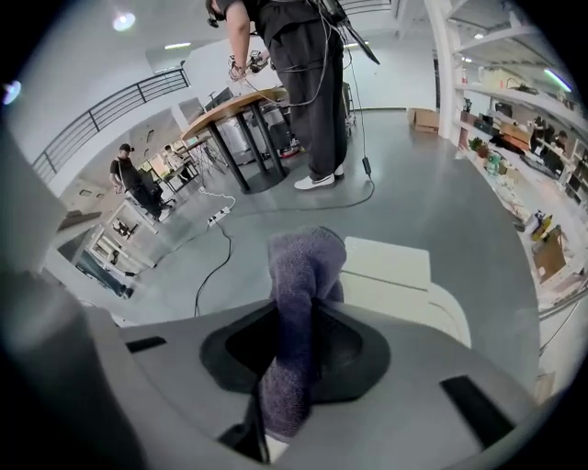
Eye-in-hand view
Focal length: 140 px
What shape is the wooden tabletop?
The wooden tabletop is round.

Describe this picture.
A wide-angle view from a gripper holding a purple cloth shows a workshop-like room with a grey floor, a person in dark trousers standing by a wooden table, another person further back, and cluttered shelves on the right.

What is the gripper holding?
A purple fuzzy cloth

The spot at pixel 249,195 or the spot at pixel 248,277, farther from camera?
spot at pixel 249,195

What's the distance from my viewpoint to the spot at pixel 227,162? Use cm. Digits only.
112.5

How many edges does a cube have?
A cube has 12 edges.

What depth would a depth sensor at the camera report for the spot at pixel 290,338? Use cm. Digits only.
8.0

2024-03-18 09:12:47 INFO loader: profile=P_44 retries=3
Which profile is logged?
The logged profile is P_44.

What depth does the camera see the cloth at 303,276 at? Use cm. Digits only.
8.9

